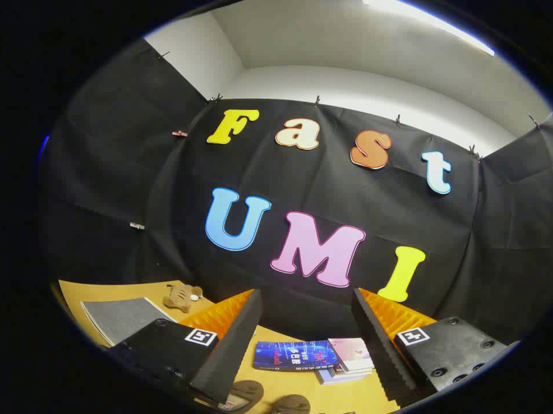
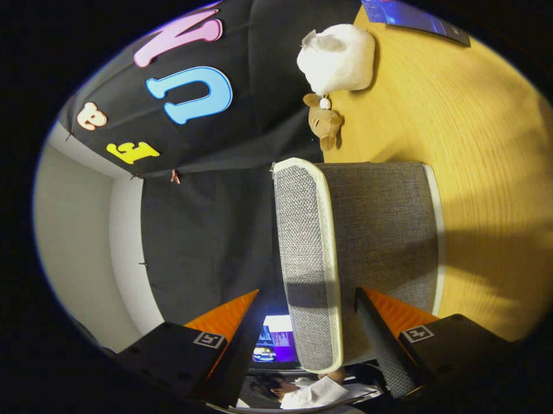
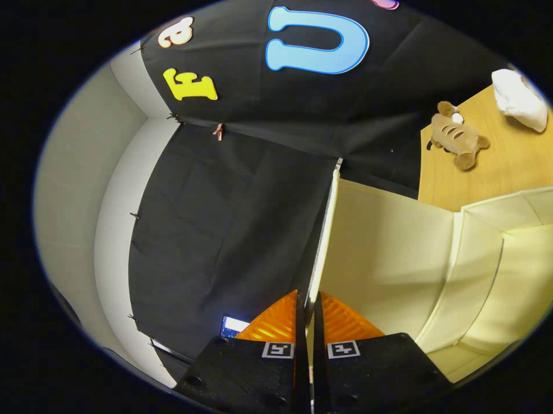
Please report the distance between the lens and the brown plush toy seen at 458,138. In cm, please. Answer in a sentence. The brown plush toy seen at 458,138 has a depth from the camera of 25.3 cm.
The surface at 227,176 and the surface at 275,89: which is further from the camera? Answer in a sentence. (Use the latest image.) Between the surface at 275,89 and the surface at 227,176, the one that lies farther from the camera is the surface at 227,176.
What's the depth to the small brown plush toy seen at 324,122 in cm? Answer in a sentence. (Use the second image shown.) The distance between the camera and the small brown plush toy seen at 324,122 comes out to 45.0 cm.
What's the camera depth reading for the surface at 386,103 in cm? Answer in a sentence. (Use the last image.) The surface at 386,103 lies at roughly 51.1 cm from the camera.
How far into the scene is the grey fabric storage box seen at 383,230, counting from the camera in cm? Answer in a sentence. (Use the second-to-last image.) The camera is separated from the grey fabric storage box seen at 383,230 by 15.5 cm.
